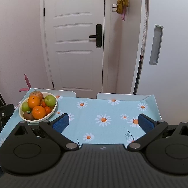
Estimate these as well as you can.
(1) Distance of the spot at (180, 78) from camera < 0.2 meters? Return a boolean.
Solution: false
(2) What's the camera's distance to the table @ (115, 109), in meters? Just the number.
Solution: 0.474
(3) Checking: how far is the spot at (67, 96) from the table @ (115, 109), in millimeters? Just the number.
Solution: 255
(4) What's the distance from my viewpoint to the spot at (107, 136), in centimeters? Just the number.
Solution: 36.4
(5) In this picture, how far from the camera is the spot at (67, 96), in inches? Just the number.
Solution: 21.6
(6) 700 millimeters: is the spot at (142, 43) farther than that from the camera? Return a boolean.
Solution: false
